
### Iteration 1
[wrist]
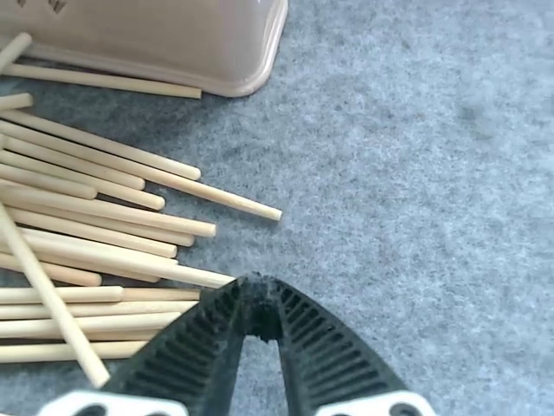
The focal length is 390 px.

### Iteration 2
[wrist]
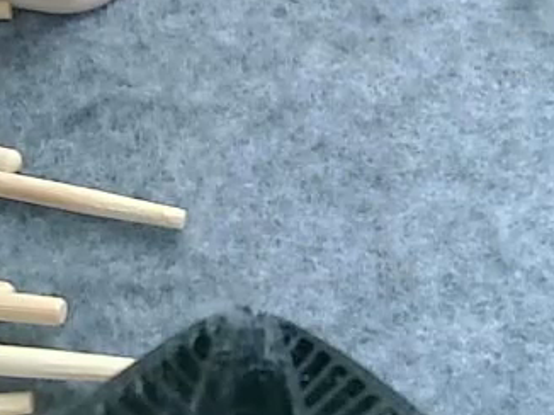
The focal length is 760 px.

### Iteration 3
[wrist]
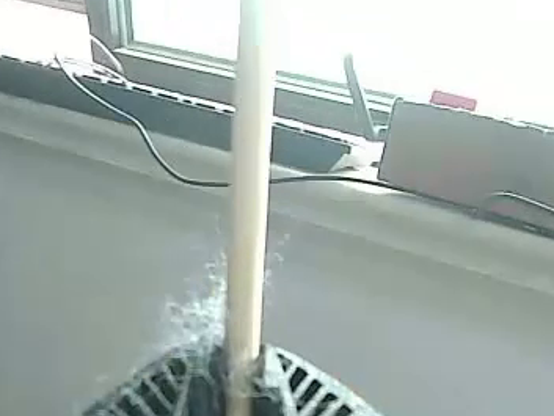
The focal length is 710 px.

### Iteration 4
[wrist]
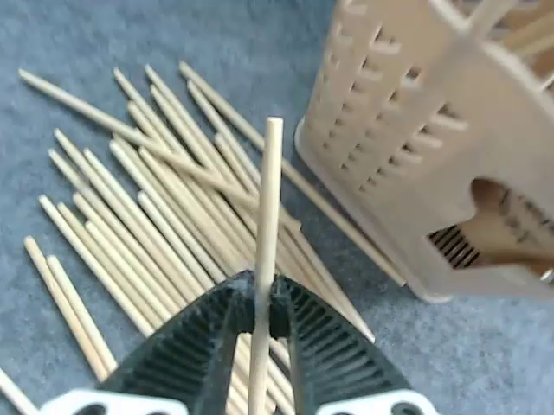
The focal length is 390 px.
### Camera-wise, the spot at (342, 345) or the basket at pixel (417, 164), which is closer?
I'd say the spot at (342, 345).

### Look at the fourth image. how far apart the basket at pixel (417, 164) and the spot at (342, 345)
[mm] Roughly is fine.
They're about 90 mm apart.

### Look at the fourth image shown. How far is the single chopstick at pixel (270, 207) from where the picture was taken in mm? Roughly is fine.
Depth: 119 mm.

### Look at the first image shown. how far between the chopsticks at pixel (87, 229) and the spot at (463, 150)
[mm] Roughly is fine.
It's about 165 mm.

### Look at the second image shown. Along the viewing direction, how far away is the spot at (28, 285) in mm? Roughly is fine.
164 mm from the camera.

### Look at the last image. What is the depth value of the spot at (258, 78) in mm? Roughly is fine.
Its depth is about 259 mm.

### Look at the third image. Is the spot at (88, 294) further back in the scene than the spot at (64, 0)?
No.

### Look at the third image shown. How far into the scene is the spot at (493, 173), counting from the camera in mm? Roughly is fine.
Somewhere near 391 mm.

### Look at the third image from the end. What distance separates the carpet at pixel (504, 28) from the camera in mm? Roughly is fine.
It's roughly 186 mm from the lens.

